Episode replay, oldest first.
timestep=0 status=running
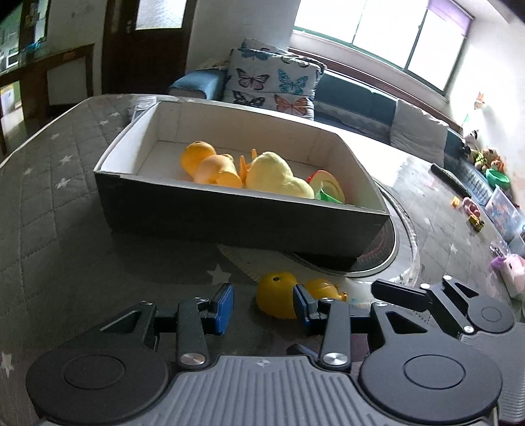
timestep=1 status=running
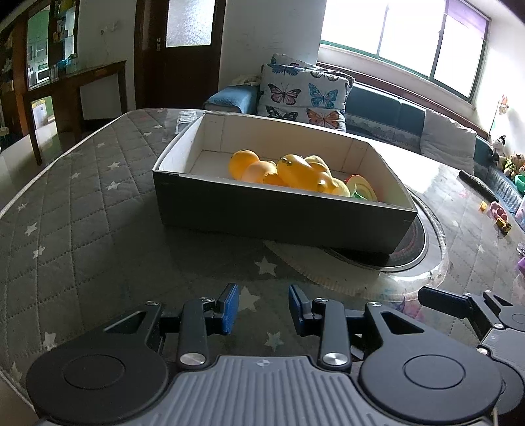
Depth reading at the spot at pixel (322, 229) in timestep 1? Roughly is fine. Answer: The spot at pixel (322, 229) in timestep 1 sits about 25 centimeters away.
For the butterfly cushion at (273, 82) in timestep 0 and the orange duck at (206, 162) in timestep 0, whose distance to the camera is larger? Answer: Looks like the butterfly cushion.
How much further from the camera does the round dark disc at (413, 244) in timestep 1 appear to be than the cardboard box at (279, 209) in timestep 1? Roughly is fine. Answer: About 7 centimeters further away.
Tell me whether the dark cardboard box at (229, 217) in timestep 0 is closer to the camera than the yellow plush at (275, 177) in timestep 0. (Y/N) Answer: Y.
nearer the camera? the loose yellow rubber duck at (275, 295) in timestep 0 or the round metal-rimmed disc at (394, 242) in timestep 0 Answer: It looks like the loose yellow rubber duck is nearer.
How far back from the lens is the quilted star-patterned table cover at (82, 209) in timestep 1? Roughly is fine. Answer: The quilted star-patterned table cover at (82, 209) in timestep 1 sits about 27 centimeters away.
